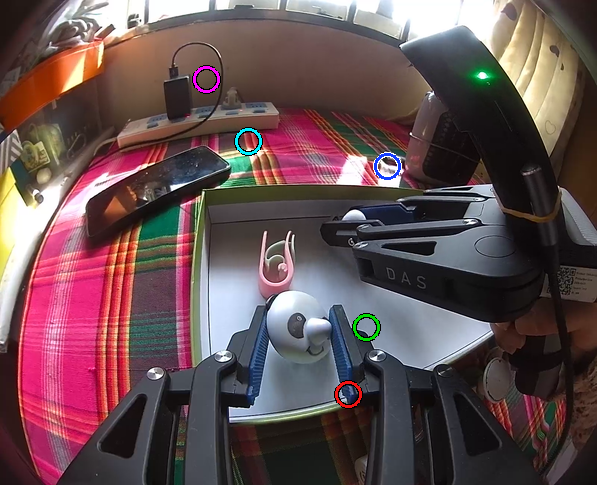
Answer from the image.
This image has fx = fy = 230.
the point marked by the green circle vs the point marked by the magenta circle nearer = The point marked by the green circle
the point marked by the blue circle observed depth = 28.7 cm
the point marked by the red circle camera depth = 6.7 cm
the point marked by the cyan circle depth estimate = 27.6 cm
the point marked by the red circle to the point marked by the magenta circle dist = 51.2 cm
